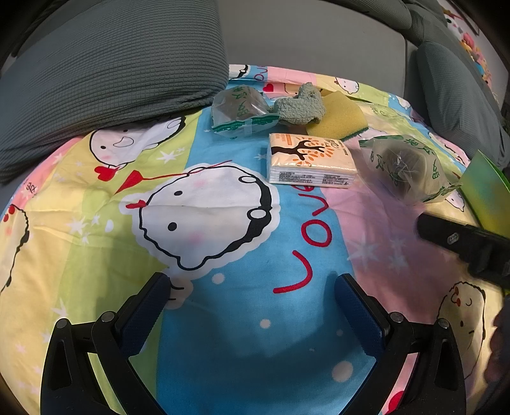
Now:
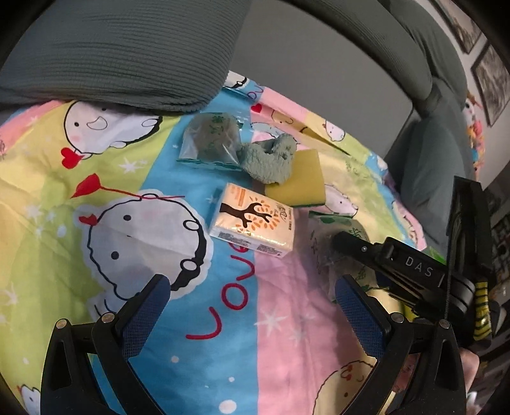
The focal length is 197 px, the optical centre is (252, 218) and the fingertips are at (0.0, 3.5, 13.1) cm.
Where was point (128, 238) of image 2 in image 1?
[184, 208]
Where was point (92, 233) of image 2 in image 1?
[143, 214]
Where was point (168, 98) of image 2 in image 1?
[183, 96]
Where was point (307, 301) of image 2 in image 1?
[393, 222]
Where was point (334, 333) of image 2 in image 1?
[432, 251]
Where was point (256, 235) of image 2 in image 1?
[316, 165]
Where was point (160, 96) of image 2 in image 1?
[175, 97]
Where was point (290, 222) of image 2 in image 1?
[344, 149]
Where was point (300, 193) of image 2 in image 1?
[342, 123]
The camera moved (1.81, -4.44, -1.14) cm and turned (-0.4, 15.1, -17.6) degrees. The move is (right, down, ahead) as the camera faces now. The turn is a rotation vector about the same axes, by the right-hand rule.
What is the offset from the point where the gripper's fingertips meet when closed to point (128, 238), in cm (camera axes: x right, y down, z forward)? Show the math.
Same point in image 1: (184, 208)
Lens distortion: too large to triangulate
Estimated depth ≈ 13.1 cm
Right of the camera ≈ -9.6 cm
Down from the camera ≈ 1.5 cm
Offset = (right, down, depth) − fingertips = (-9.6, 1.5, 13.1) − (0.0, 3.5, 13.1) = (-9.6, -2.0, 0.0) cm
Between the fingers? no
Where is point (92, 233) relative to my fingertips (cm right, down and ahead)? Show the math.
Same point in image 1: (143, 214)
Lens distortion: too large to triangulate
Estimated depth ≈ 11.5 cm
Right of the camera ≈ -12.3 cm
Down from the camera ≈ 1.1 cm
Offset = (right, down, depth) − fingertips = (-12.3, 1.1, 11.5) − (0.0, 3.5, 13.1) = (-12.3, -2.4, -1.6) cm
Between the fingers? no
